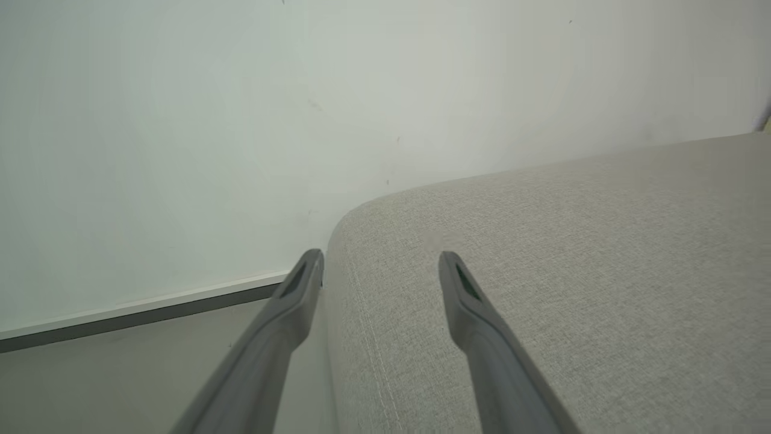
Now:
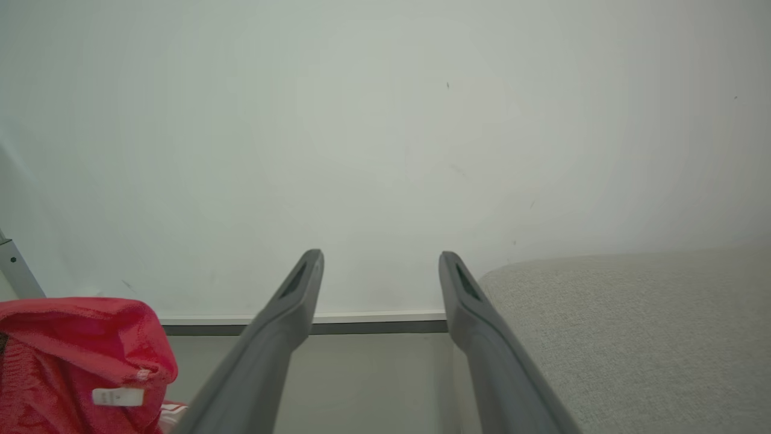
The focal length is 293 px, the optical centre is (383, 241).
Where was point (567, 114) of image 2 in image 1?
[421, 41]
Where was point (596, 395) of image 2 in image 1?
[424, 314]
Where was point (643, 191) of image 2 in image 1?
[497, 125]
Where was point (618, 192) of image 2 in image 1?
[475, 126]
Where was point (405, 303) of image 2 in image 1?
[282, 260]
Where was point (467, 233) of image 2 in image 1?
[336, 177]
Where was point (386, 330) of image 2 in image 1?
[266, 292]
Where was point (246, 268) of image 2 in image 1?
[64, 245]
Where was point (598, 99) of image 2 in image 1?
[450, 25]
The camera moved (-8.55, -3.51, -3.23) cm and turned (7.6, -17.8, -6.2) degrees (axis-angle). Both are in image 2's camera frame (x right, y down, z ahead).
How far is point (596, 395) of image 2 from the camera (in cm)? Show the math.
In image 1: (424, 314)
Lens distortion: too large to triangulate
Depth by eye: about 23.6 cm
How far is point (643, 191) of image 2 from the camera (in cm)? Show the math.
In image 1: (497, 125)
Lens distortion: too large to triangulate
Depth by eye: about 60.4 cm
